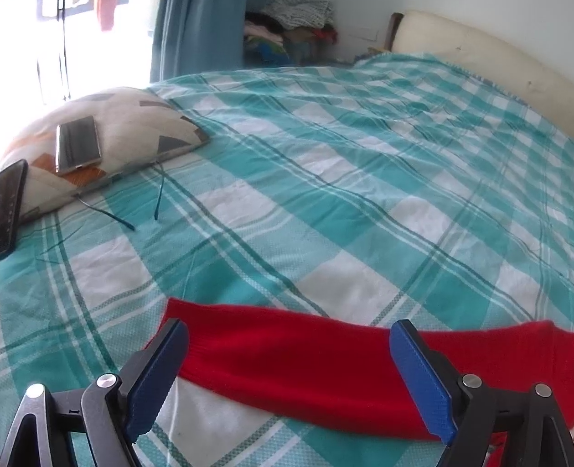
more remote of the spot at (205, 432) and the bed near (337, 198)	The bed near (337, 198).
Euclidean the spot at (338, 193)–the bed near (337, 198)	1.2 centimetres.
sensor-to-spot at (338, 193) distance	38.0 centimetres.
measured depth of the spot at (334, 343)	22.1 centimetres.
the spot at (339, 312) distance from lens	24.9 centimetres.
the spot at (380, 268)-the spot at (524, 250) closer to camera	The spot at (380, 268).
the spot at (418, 120) depth value	75.2 centimetres.
the spot at (339, 312) / the spot at (380, 268) distance	7.4 centimetres.
